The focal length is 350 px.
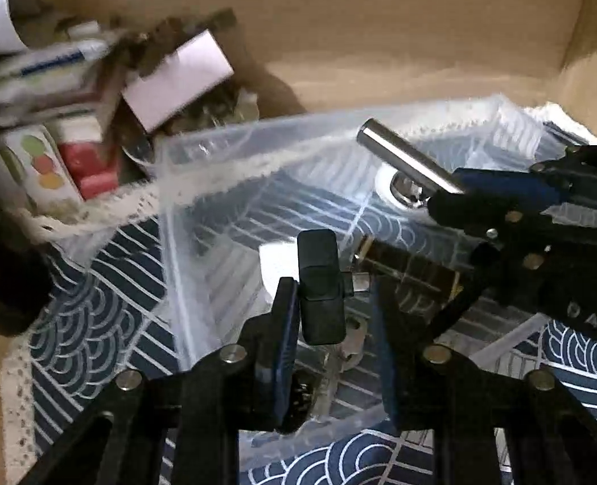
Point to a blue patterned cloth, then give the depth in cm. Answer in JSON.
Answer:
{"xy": [97, 310], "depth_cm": 18.3}

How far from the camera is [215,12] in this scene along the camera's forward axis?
230 millimetres

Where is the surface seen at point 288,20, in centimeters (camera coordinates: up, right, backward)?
(18.3, -1.2, -24.9)

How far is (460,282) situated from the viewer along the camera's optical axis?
0.646 feet

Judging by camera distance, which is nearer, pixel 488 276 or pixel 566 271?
pixel 566 271

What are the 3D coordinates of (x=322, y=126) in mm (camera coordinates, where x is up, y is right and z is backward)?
(71, 14, -207)

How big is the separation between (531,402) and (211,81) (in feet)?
0.76

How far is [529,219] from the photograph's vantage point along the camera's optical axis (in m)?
0.11

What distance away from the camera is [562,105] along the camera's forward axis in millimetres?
350

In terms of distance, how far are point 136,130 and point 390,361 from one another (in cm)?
21.8

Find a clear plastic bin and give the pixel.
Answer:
[200,185]

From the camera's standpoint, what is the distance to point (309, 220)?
241 mm

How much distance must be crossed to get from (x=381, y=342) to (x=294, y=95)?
27.3 cm

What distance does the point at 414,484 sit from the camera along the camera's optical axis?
5.45 inches

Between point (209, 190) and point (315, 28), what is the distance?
0.551 feet

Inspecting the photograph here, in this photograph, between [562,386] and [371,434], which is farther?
[371,434]

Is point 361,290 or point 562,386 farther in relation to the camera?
point 361,290

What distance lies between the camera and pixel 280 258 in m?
0.17

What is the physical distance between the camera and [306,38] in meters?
0.27

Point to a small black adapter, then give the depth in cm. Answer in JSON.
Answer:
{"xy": [319, 287], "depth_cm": 12.5}
